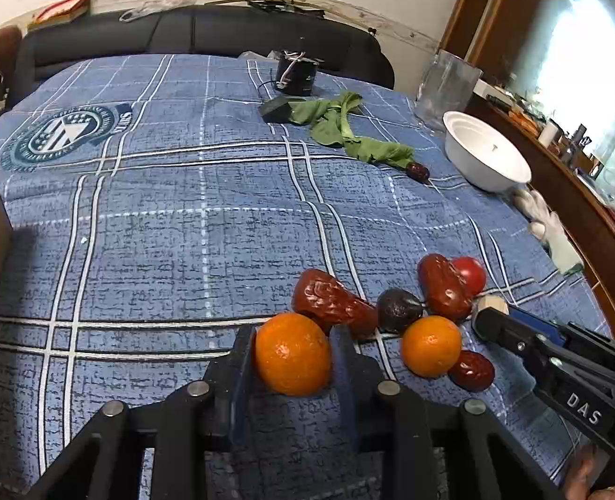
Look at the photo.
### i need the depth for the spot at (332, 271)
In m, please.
From the lens, the spot at (332, 271) is about 0.167 meters away.

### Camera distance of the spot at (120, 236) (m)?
In camera coordinates, the spot at (120, 236) has a depth of 0.140 meters.

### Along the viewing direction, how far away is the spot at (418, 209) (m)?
The distance from the camera to the spot at (418, 209) is 0.232 meters.

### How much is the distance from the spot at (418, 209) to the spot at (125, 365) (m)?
A string stretched from the spot at (418, 209) to the spot at (125, 365) would measure 0.234 meters.

